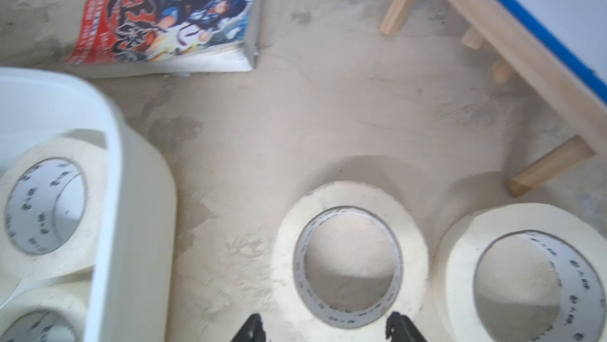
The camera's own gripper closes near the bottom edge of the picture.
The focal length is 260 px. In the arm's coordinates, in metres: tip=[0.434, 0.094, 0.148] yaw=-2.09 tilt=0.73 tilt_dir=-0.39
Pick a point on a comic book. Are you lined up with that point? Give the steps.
Comic book: at (171, 14)
Going straight down, the gripper lands at: (346, 290)
Error right in the image ≈ -0.183 m
Error up in the image ≈ 0.259 m
Image right, in the arm's axes = (cos(yaw), sin(yaw)) = (cos(-2.09), sin(-2.09)) = (-0.496, -0.868)
Image up, in the arm's axes = (-sin(yaw), cos(yaw)) = (0.868, -0.496)
Move = error right × image right + error up × image up = -0.183 × (-0.496, -0.868) + 0.259 × (0.868, -0.496) = (0.316, 0.030) m
Goal = tip + move = (0.434, 0.094) + (0.316, 0.030) = (0.750, 0.124) m
Length of the move = √(0.316² + 0.030²) = 0.317 m
Lined up (within 0.02 m)? 0.317 ≥ 0.02, so no
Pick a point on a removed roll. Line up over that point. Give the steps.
Removed roll: at (48, 201)
Going straight down, the gripper lands at: (346, 290)
Error right in the image ≈ -0.301 m
Error up in the image ≈ 0.075 m
Image right, in the arm's axes = (cos(yaw), sin(yaw)) = (cos(-2.09), sin(-2.09)) = (-0.496, -0.868)
Image up, in the arm's axes = (-sin(yaw), cos(yaw)) = (0.868, -0.496)
Move = error right × image right + error up × image up = -0.301 × (-0.496, -0.868) + 0.075 × (0.868, -0.496) = (0.214, 0.224) m
Goal = tip + move = (0.434, 0.094) + (0.214, 0.224) = (0.648, 0.318) m
Length of the move = √(0.214² + 0.224²) = 0.310 m
Lined up already (within 0.02 m)? 0.310 ≥ 0.02, so no
